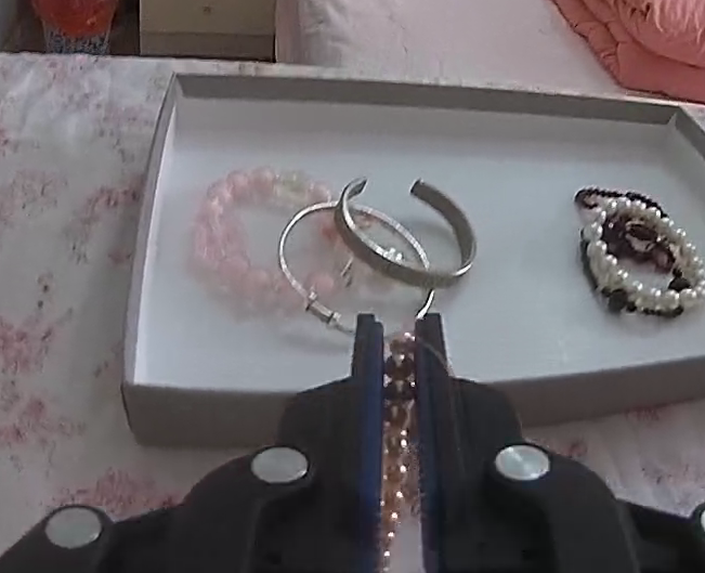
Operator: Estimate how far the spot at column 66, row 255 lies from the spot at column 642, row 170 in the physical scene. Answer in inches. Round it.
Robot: They're about 13 in apart.
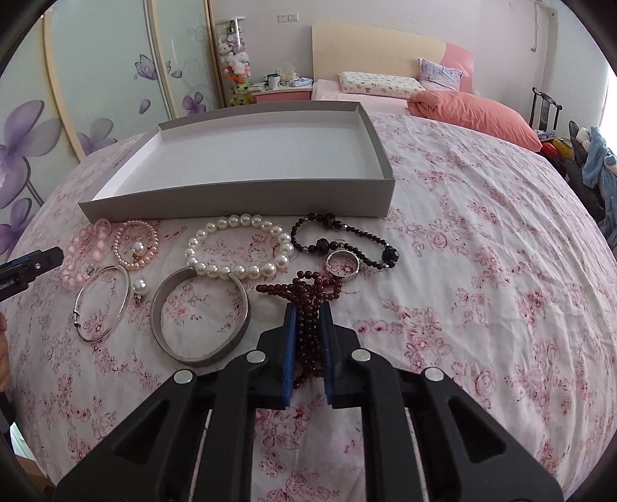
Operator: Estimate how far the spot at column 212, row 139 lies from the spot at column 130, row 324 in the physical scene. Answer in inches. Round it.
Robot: They're about 10 in apart.
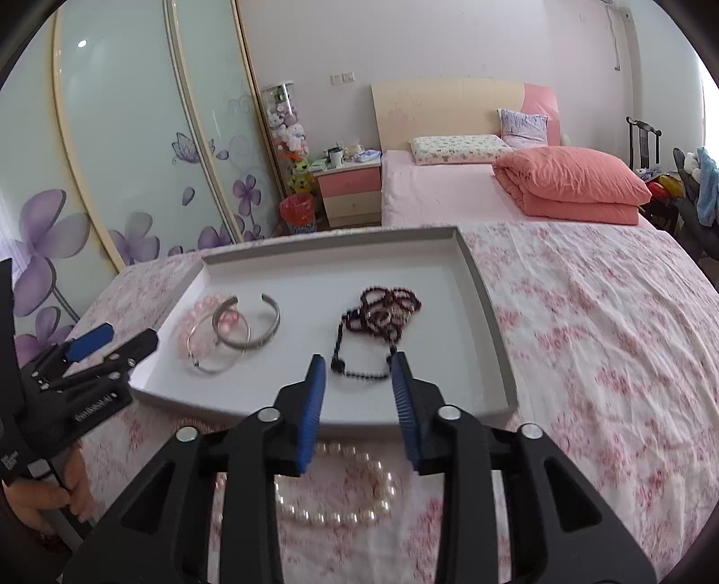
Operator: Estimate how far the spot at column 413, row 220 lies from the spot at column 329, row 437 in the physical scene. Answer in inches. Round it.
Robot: They're about 38 in apart.
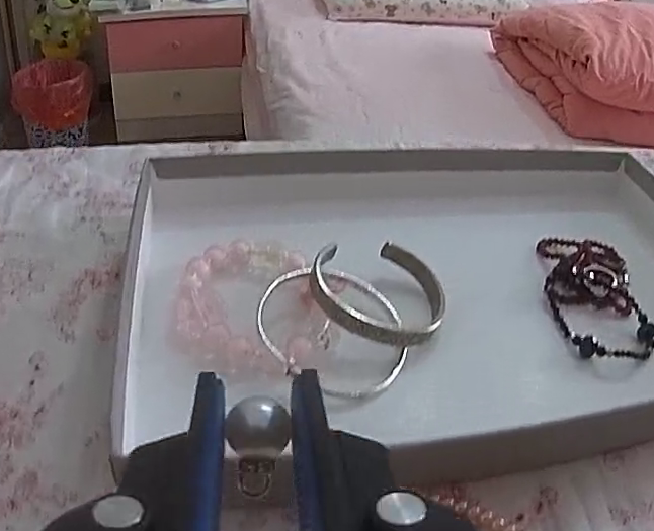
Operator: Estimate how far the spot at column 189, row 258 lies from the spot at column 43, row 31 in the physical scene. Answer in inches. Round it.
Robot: They're about 75 in apart.
